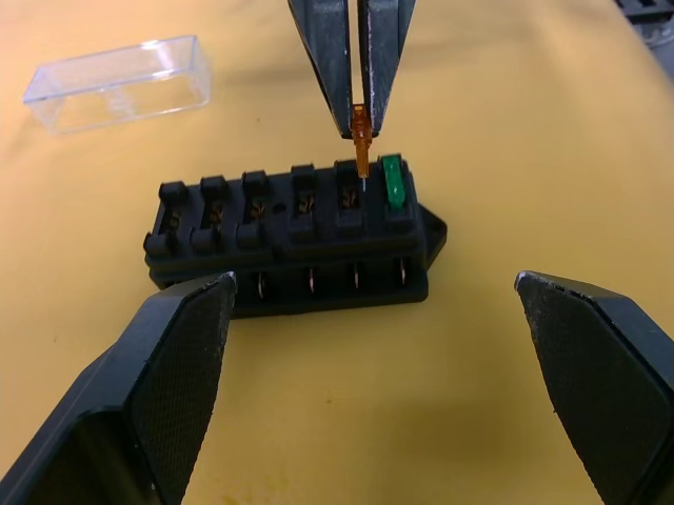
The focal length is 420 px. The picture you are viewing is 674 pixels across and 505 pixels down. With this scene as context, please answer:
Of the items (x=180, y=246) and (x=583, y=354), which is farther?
(x=180, y=246)

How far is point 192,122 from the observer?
217 mm

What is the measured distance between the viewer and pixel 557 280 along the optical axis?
0.089 meters

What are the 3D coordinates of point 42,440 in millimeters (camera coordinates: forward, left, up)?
(54, 38, -25)

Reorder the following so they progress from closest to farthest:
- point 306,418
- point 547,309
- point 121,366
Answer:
point 121,366, point 547,309, point 306,418

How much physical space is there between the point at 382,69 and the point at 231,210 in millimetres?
71

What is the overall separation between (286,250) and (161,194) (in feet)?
0.173

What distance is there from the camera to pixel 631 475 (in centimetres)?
6.3

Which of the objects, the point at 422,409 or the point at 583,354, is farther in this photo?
the point at 422,409

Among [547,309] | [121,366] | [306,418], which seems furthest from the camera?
[306,418]

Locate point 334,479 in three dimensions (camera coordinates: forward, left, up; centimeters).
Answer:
(11.2, -0.1, -6.4)

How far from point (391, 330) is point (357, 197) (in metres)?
0.046

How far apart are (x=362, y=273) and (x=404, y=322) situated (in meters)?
0.022

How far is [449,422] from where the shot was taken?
109 mm

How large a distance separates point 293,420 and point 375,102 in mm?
93

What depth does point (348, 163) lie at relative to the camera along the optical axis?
144 mm

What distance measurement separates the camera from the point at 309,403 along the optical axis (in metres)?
0.124

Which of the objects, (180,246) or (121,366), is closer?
(121,366)

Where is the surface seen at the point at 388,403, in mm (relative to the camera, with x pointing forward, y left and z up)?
(121, -17, -46)

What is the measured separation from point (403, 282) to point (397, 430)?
46 millimetres

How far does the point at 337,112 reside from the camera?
0.366 feet

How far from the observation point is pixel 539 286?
91 millimetres

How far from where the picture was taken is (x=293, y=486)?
4.38 inches
